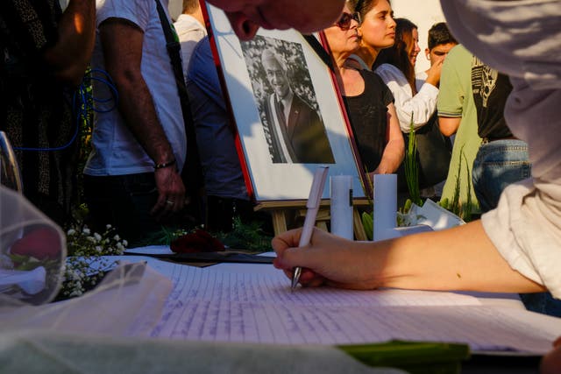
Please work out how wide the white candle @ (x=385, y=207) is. 0.05 metres.
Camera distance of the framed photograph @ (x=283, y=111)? 2.91 metres.
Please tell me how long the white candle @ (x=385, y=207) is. 0.14 metres.
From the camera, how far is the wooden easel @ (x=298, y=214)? 2.78 metres.
